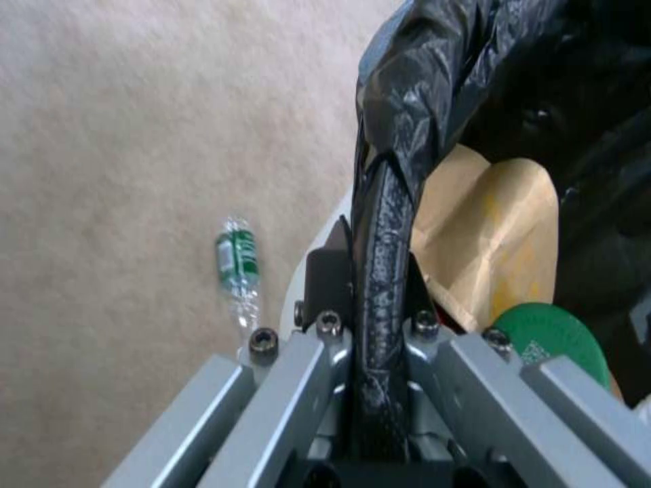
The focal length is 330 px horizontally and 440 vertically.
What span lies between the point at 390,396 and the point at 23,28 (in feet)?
2.415

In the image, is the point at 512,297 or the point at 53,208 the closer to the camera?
the point at 512,297

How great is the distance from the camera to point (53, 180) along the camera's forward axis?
468 millimetres

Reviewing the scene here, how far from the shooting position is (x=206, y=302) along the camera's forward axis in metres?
0.506

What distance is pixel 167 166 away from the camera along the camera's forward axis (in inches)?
22.00

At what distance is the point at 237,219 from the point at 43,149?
0.287 m

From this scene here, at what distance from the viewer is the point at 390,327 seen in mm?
84

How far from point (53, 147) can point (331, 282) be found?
568mm

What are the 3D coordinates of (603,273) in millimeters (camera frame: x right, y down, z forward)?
(167, 13, 195)

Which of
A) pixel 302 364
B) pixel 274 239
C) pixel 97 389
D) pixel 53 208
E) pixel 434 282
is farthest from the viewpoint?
pixel 274 239

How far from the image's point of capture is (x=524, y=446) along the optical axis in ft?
0.196

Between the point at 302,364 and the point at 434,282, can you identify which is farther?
the point at 434,282

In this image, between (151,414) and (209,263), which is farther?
(209,263)

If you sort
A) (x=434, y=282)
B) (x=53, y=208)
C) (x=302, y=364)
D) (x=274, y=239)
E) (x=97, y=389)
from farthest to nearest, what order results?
(x=274, y=239) → (x=53, y=208) → (x=97, y=389) → (x=434, y=282) → (x=302, y=364)

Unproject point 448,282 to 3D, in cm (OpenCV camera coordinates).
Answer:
(5.4, 1.2, 14.3)

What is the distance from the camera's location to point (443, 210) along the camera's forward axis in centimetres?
16.5

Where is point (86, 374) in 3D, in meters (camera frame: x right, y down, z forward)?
(-0.295, 0.121, 0.405)

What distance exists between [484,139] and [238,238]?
1.288ft

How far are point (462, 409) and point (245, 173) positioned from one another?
23.41 inches

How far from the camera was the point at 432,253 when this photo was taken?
0.156m

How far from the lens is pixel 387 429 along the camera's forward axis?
0.082 metres

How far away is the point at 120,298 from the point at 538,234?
0.488 m

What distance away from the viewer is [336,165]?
754mm
